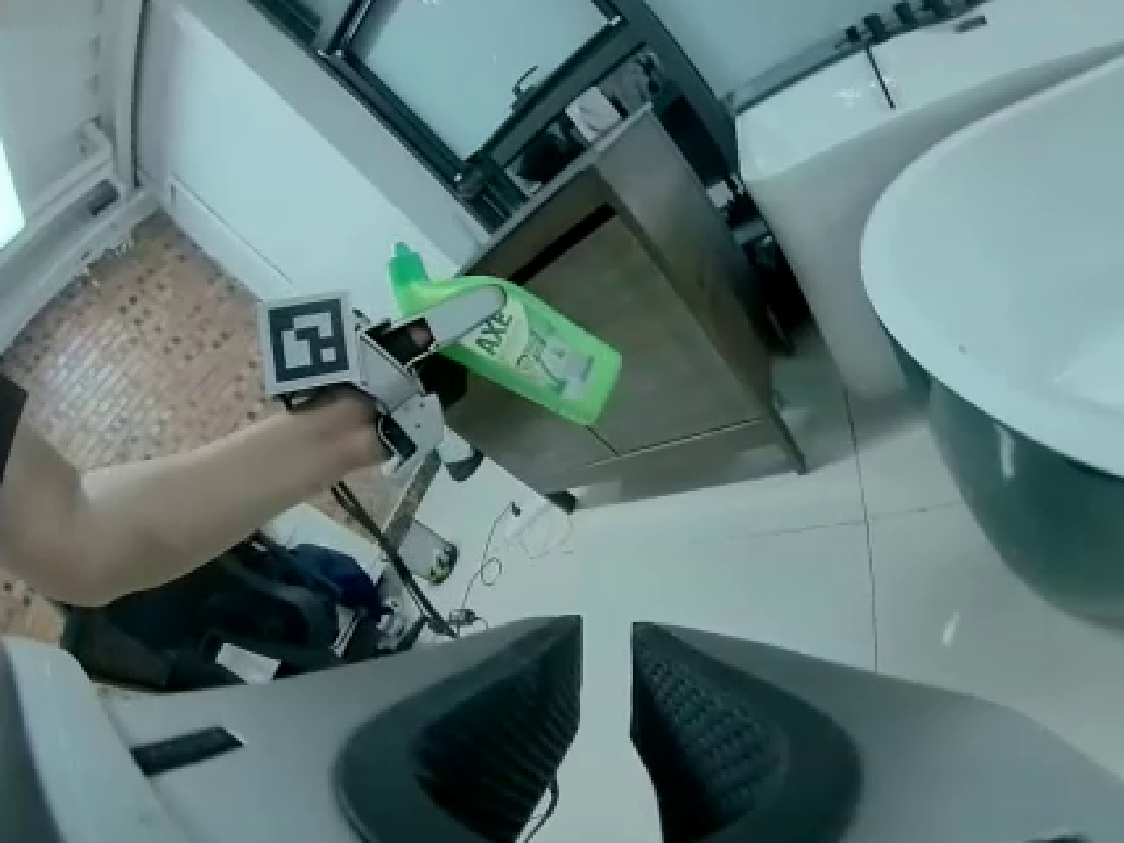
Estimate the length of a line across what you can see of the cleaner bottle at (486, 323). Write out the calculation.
Physical size ≈ 22.6 cm
Edges: (389, 272), (612, 389)
Apparent size = sqrt((612 - 389)^2 + (389 - 272)^2) = 252 px
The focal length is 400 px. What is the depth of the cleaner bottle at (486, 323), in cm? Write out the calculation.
Depth = focal length * physical size / apparent size = 400 * 22.6 / 252 = 35.9 cm
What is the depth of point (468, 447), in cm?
199.0
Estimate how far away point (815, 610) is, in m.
0.641
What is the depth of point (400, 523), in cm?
220.1
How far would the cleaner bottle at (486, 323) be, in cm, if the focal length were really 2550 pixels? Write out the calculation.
Depth = focal length * physical size / apparent size = 2550 * 22.6 / 252 = 228.7 cm
